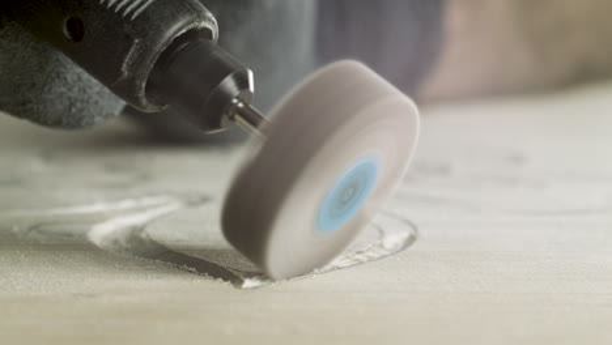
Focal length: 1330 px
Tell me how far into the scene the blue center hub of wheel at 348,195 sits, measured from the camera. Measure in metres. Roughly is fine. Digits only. 0.15
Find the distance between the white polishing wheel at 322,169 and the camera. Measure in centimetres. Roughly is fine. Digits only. 14
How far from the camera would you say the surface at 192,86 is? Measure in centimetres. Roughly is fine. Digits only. 15
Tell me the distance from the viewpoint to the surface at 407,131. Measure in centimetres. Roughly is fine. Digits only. 15
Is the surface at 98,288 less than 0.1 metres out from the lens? no
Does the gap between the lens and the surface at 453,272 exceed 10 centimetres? yes
